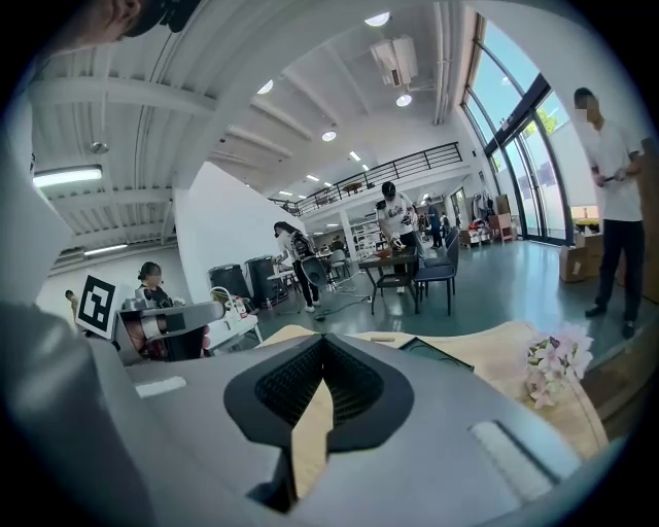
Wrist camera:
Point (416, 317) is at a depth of 4.7 feet.
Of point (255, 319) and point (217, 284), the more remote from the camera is point (217, 284).
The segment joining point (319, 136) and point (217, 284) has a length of 23.6 feet.
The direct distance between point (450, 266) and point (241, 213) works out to 13.0 feet.
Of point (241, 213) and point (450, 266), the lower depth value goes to point (450, 266).
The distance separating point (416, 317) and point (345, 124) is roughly 24.3 feet.
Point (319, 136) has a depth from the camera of 19.6 feet.
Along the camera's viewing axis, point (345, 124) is 17.4 feet out.
